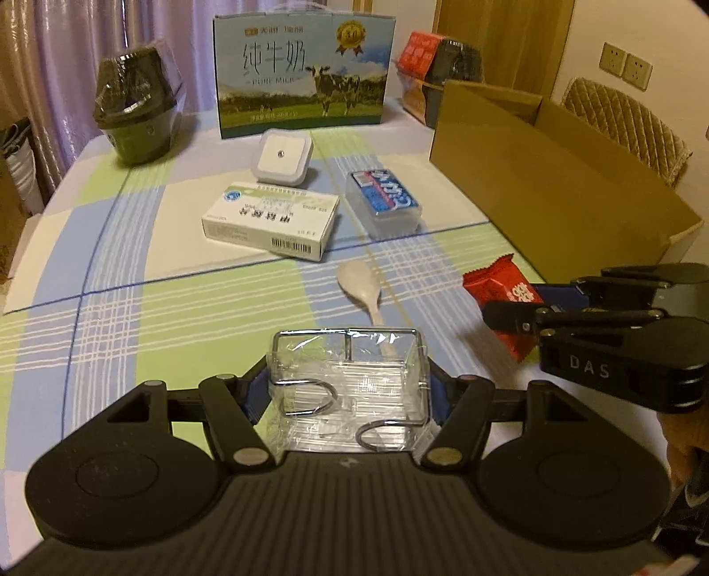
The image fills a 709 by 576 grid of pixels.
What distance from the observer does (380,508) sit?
1.84 inches

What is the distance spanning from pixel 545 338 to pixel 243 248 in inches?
10.19

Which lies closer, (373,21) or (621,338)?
(621,338)

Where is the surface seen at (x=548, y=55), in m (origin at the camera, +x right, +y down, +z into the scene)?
(0.592, -0.674, 0.671)

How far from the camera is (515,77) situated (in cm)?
70.6

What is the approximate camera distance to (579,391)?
0.215m

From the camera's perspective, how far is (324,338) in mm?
146

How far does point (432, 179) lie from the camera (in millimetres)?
414

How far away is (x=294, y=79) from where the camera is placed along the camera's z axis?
0.420 metres

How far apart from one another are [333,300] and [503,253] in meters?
0.194

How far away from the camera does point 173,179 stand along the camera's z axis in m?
0.372

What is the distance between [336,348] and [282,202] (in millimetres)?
204

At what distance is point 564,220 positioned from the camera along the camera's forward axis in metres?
0.258

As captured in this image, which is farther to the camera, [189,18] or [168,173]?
[189,18]

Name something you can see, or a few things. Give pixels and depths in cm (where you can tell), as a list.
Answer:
- milk carton [303,71]: 41.4 cm
- open cardboard box [545,186]: 26.9 cm
- white square night light [281,155]: 35.2 cm
- white medicine box [270,219]: 29.1 cm
- dark wrapped container [137,106]: 32.0 cm
- clear plastic-wrapped wire holder [350,381]

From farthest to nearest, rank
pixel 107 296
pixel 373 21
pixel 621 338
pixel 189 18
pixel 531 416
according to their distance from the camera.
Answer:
pixel 189 18 > pixel 373 21 > pixel 107 296 > pixel 621 338 > pixel 531 416

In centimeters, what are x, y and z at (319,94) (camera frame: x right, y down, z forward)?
(-4.5, -29.0, 45.1)

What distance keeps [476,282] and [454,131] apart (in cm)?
27.0
